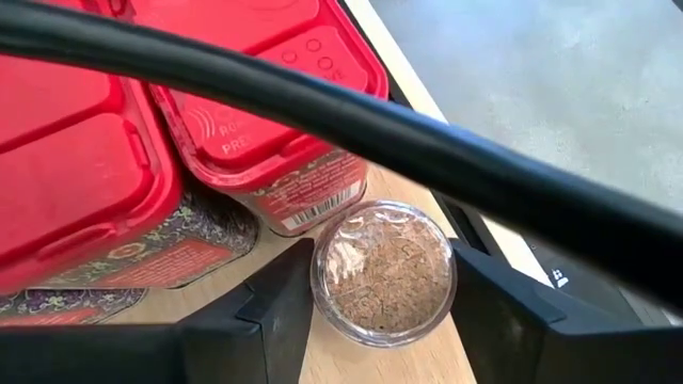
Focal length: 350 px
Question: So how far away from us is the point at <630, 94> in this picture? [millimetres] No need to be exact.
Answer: 1144 millimeters.

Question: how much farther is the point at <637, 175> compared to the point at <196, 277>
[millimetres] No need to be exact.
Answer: 939 millimeters.

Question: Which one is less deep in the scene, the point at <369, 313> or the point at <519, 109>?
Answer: The point at <369, 313>.

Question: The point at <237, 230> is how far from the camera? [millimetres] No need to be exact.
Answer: 118 millimeters.

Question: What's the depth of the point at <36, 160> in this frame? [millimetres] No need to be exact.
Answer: 66 millimeters.

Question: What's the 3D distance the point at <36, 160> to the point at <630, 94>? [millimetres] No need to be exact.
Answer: 1510 millimeters.

